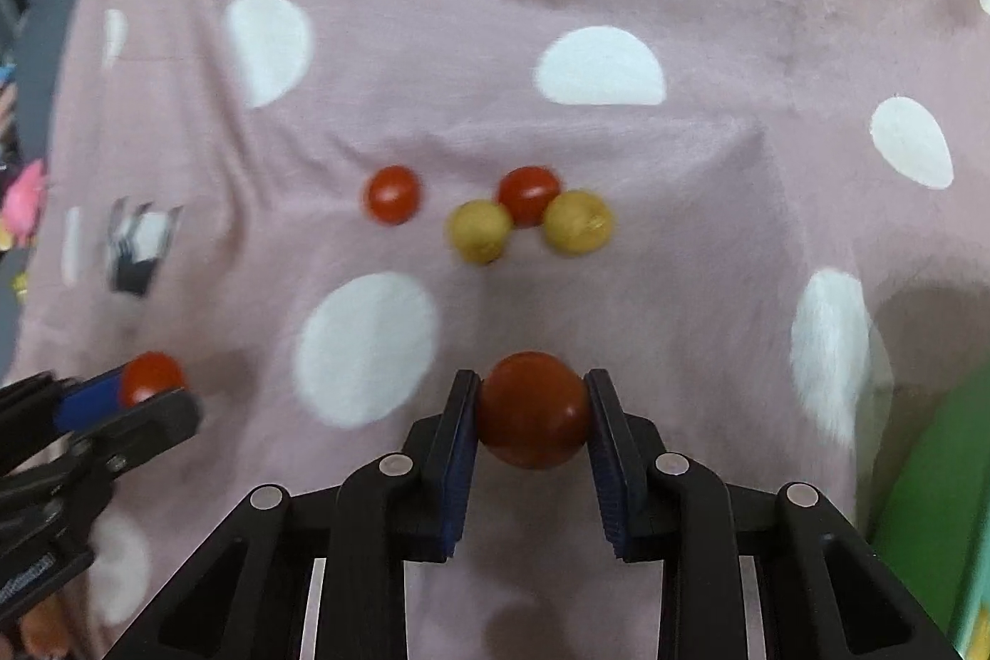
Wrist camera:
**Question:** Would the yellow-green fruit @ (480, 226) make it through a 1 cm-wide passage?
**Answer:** no

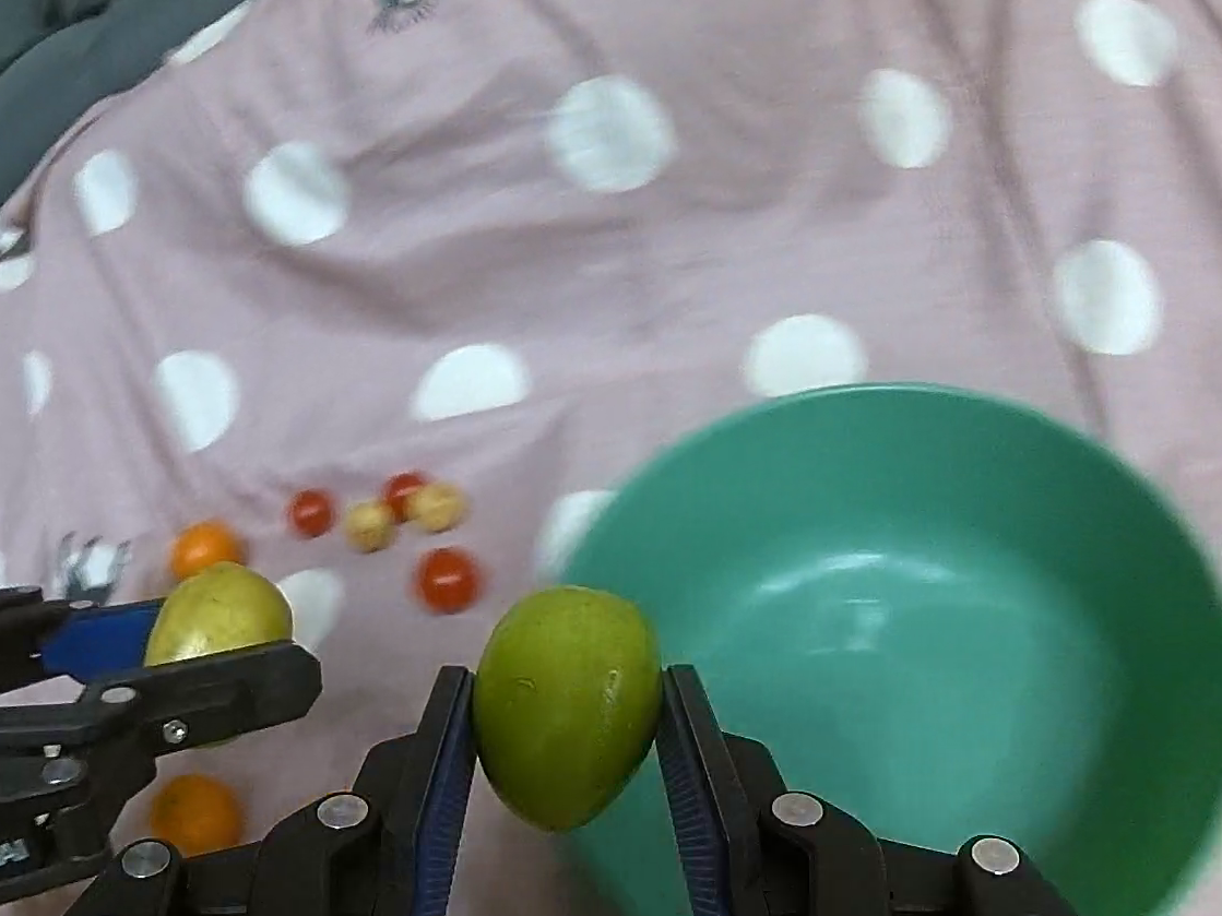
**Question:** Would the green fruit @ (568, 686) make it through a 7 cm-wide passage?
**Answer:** yes

